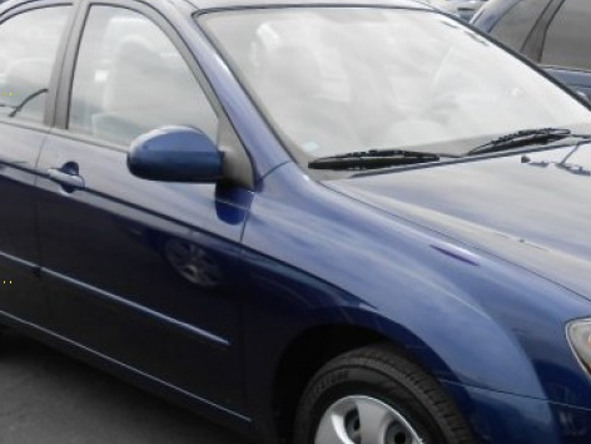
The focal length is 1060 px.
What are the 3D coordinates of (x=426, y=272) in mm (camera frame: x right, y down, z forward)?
(325, 125, 2614)

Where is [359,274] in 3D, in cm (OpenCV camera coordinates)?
(17, 13, 273)

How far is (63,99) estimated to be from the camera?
3.95m

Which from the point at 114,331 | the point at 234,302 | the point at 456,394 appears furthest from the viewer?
the point at 114,331

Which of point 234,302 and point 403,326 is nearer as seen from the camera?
point 403,326

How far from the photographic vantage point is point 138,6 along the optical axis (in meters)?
3.75

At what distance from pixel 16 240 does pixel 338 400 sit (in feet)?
5.70

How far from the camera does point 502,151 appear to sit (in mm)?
3379

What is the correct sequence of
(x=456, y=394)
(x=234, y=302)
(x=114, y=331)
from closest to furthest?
1. (x=456, y=394)
2. (x=234, y=302)
3. (x=114, y=331)

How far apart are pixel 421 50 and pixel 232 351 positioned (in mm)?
1339

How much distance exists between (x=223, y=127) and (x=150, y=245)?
444mm

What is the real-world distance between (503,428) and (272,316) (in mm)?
814

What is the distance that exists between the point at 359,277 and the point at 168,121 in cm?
107

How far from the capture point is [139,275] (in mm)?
3447

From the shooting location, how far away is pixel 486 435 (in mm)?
2441

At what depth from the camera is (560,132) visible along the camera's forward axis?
3648mm

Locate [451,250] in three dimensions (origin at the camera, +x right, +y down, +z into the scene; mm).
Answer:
(390, 70, 2628)

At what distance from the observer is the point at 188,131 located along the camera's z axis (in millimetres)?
3118

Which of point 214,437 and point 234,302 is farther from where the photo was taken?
point 214,437

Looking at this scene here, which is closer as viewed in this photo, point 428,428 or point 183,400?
point 428,428

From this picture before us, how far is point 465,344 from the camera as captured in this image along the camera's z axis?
2.48m

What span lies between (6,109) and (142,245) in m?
1.19

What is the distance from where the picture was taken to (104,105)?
3.77 meters
